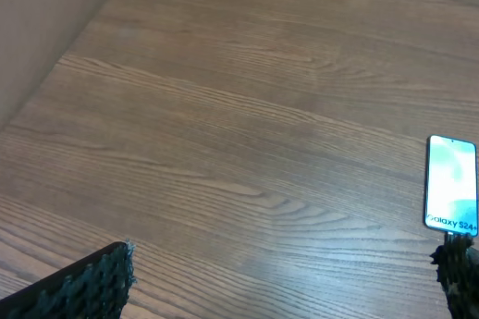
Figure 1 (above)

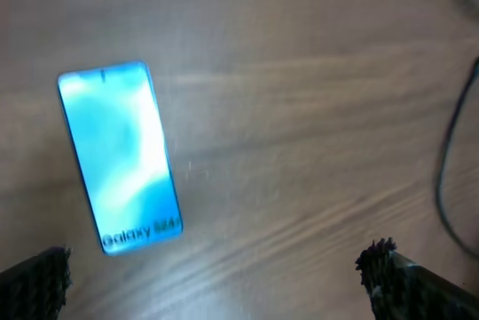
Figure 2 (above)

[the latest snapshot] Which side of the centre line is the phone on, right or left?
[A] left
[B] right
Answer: A
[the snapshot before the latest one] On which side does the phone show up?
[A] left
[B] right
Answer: B
